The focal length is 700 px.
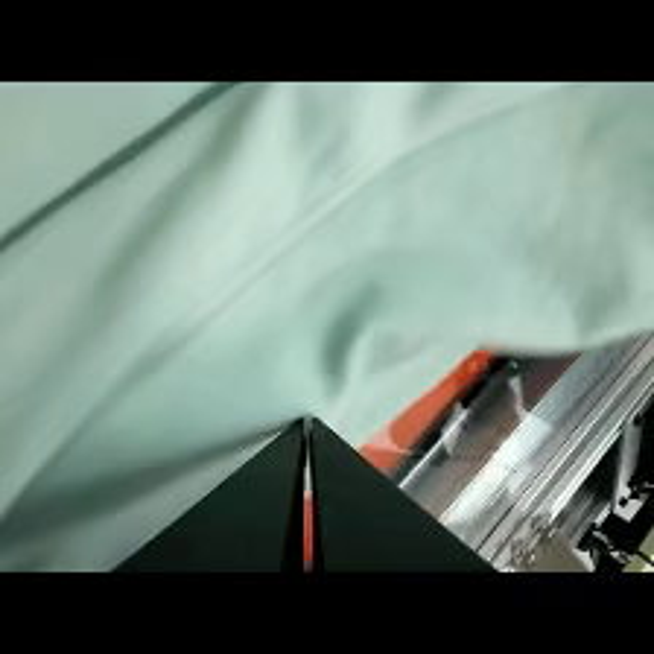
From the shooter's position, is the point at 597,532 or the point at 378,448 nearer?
the point at 378,448

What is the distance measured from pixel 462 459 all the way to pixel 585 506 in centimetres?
20.2

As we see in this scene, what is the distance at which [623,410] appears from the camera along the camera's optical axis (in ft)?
1.565

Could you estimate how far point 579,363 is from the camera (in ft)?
1.386

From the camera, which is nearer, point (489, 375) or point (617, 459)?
point (489, 375)

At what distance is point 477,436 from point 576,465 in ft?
0.401

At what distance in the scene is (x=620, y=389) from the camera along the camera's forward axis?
1.589 ft

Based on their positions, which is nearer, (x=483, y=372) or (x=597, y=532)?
(x=483, y=372)

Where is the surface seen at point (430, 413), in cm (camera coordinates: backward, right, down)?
(-34.8, 6.2, 3.7)

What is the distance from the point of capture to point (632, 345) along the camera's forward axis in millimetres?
499

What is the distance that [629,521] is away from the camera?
570 mm

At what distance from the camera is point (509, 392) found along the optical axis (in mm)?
389

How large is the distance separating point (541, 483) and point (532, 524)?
0.029 meters

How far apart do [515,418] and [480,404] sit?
0.032 meters

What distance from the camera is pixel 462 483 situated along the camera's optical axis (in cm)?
38.1

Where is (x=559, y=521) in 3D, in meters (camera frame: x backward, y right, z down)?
(-0.470, 0.170, 0.123)

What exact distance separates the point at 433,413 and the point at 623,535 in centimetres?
32.1

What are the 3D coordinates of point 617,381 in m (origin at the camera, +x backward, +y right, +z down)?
(-0.488, 0.217, 0.030)

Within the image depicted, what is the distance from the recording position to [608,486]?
53.4 cm

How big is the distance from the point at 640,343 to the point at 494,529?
0.176 metres

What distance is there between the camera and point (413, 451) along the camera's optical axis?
0.354 m
